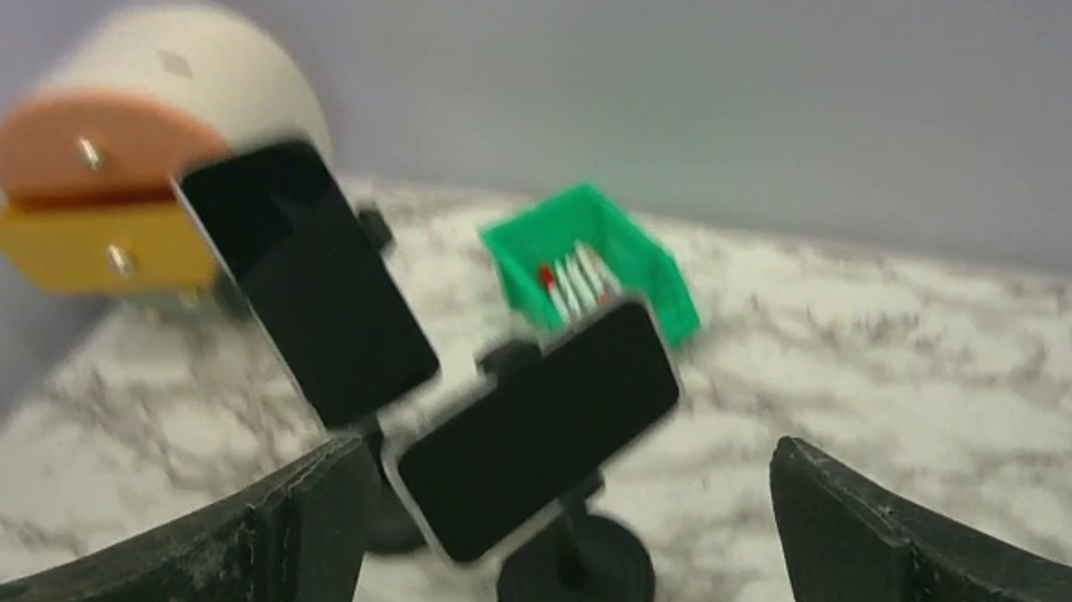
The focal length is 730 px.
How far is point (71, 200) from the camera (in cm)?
60.8
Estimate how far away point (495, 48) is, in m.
0.685
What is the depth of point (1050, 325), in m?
0.626
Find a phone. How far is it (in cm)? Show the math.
Position in the image: (268, 207)
Edge pixels: (236, 155), (389, 401)
Span in pixels = √((389 − 236)² + (401 − 155)²) = 290 px
Physical span ≈ 13.7 cm
Depth = focal length × physical span / span in pixels = 730 × 13.7 / 290 = 34.5 cm
